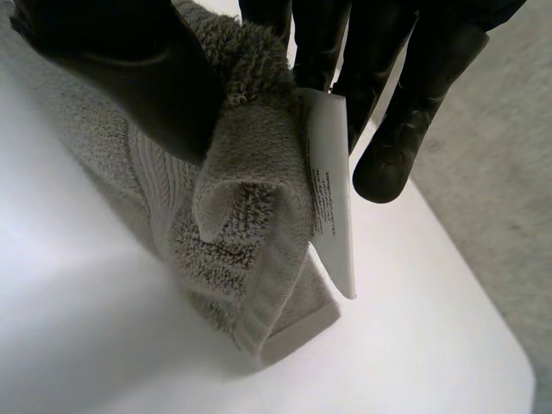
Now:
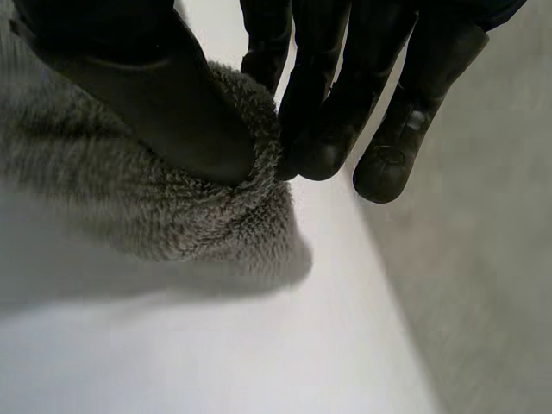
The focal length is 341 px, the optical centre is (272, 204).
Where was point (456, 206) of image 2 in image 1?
[480, 119]
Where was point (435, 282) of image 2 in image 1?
[474, 197]
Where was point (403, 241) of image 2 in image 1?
[435, 166]
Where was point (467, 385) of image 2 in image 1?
[525, 289]
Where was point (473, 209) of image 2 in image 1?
[498, 117]
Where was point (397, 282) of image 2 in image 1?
[437, 205]
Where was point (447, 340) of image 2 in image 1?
[496, 249]
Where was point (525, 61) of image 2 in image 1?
out of view
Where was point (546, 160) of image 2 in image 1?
out of view
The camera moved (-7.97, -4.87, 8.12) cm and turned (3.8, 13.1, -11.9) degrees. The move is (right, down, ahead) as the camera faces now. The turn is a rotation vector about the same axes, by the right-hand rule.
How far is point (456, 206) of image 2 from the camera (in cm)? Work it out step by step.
In image 1: (480, 119)
Lens distortion: small
Without the rotation = (480, 119) rotated by (-3.8, -13.1, 11.9) degrees = (393, 182)
Disparity in x = 393 - 456 = -63 px
Pixels from centre = 393 - 272 = 121 px
Depth = (focal length × move right - pixels from centre × move ahead) / disparity = (341 × (-7.97) - 121 × 8.12) / (-63) = (-2717.77 - 982.52) / (-63) = -3700.29 / (-63) = 58.7 cm
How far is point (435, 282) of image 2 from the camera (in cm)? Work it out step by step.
In image 1: (474, 197)
Lens distortion: small
Without the rotation = (474, 197) rotated by (-3.8, -13.1, 11.9) degrees = (376, 249)
Disparity in x = 376 - 435 = -59 px
Pixels from centre = 376 - 272 = 104 px
Depth = (focal length × move right - pixels from centre × move ahead) / disparity = (341 × (-7.97) - 104 × 8.12) / (-59) = (-2717.77 - 844.48) / (-59) = -3562.25 / (-59) = 60.4 cm
